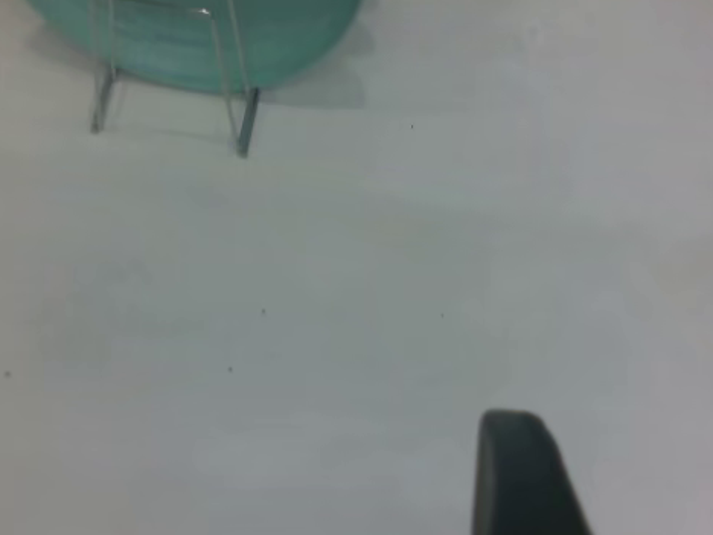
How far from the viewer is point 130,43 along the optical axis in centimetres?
52.2

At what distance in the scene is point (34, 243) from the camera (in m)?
0.478

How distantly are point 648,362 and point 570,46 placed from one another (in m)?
0.212

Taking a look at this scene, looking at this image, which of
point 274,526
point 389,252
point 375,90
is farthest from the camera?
point 375,90

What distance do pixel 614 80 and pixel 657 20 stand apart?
0.062 meters

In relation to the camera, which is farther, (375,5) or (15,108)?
(375,5)

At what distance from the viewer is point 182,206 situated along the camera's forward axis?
0.498 meters

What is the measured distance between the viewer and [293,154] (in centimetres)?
52.2

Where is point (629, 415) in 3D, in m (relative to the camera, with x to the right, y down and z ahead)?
(0.132, 0.072, 0.463)

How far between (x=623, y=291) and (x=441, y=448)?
135mm

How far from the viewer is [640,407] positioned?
0.466 metres

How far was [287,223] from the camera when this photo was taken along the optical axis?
0.499 meters

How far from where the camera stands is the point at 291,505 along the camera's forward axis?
42.4cm

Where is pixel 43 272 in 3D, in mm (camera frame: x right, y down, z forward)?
(-161, 2, 470)

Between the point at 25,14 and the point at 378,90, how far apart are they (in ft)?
0.725

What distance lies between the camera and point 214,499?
422 mm

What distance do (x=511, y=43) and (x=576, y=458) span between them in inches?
10.35

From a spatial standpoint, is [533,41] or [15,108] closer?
[15,108]

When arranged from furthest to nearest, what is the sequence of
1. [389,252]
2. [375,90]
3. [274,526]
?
[375,90] → [389,252] → [274,526]

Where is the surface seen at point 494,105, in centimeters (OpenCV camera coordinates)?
(8.1, -9.6, 55.3)

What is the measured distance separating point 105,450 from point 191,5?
243mm

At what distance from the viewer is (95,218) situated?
0.489 meters

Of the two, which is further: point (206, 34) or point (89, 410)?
point (206, 34)
